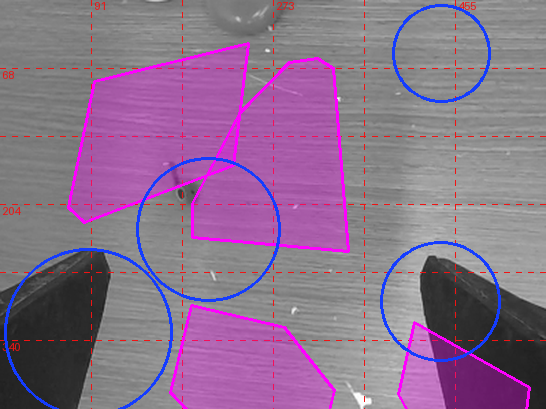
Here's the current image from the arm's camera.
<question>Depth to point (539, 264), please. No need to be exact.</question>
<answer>Looks like 32 cm.</answer>
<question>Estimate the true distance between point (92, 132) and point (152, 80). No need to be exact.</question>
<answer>Close to 5 cm.</answer>
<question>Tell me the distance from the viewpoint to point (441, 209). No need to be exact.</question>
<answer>Maybe 33 cm.</answer>
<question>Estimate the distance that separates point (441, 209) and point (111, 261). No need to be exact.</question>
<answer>That's roughly 22 cm.</answer>
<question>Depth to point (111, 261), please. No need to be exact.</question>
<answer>That's 36 cm.</answer>
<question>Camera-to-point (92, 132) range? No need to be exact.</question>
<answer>It's 36 cm away.</answer>
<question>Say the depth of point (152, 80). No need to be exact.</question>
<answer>It's 35 cm away.</answer>
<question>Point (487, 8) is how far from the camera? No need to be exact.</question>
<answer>I'd estimate 32 cm.</answer>
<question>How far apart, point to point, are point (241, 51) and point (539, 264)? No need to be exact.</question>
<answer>Roughly 23 cm.</answer>
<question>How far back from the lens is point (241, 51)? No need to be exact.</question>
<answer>34 cm.</answer>
